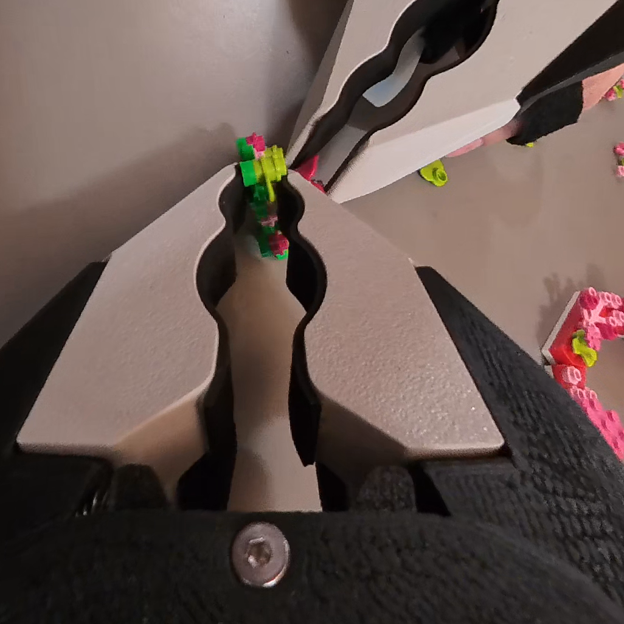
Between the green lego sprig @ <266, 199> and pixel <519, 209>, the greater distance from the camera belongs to pixel <519, 209>.
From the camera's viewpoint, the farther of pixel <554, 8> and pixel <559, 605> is pixel <554, 8>.
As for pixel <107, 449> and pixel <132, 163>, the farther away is pixel <132, 163>.
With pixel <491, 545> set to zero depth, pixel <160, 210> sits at 3.3 inches.
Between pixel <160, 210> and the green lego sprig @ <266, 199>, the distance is 1.3 inches.
